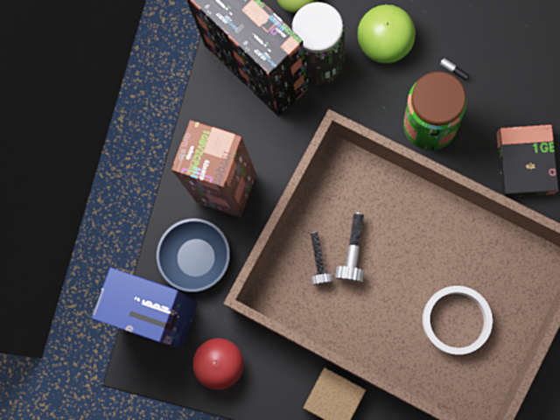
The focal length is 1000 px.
the jar at x=321, y=41 distance to camera: 1.31 m
3D distance between the bolt at x=353, y=254 and the jar at x=321, y=41: 0.29 m
range to the bowl at x=192, y=255: 1.42 m
3D dist pixel x=219, y=148 to the bowl at x=192, y=255: 0.24 m
